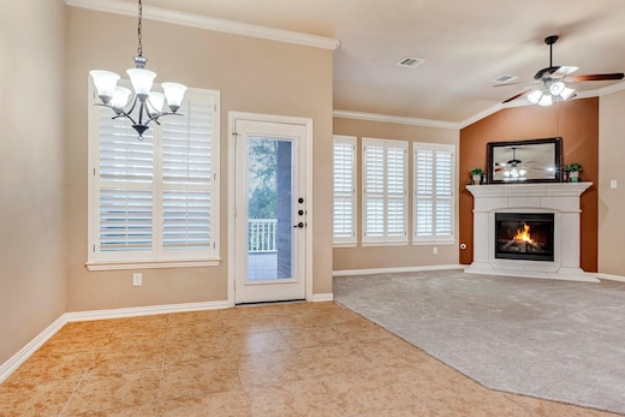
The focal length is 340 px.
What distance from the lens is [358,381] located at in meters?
2.31

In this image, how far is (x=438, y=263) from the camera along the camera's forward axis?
6807 mm

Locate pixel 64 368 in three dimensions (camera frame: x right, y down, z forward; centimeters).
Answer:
(-180, 116, 239)

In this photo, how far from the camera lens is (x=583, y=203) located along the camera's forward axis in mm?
6133

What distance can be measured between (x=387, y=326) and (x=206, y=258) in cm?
205

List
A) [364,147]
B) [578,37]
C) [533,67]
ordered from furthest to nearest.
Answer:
1. [364,147]
2. [533,67]
3. [578,37]

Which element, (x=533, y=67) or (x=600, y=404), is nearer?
(x=600, y=404)

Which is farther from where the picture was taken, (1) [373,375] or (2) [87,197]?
(2) [87,197]

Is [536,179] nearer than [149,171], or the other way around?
[149,171]

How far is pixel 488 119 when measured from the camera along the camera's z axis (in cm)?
670

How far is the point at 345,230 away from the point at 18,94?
188 inches

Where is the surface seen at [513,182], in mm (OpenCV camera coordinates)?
(3664, -486, 6478)

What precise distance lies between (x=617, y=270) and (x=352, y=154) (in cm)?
465

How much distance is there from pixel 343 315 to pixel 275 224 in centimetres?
129

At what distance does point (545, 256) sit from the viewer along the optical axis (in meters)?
6.17

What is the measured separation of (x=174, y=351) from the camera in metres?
2.70

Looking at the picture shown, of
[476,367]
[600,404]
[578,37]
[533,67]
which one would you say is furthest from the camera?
[533,67]

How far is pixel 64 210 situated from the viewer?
3.22 metres

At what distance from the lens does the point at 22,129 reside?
8.09 feet

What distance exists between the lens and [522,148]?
254 inches

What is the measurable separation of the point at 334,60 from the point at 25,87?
3539mm

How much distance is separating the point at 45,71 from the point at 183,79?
124cm

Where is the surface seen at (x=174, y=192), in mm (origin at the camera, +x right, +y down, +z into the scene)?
(-1504, -171, 3651)
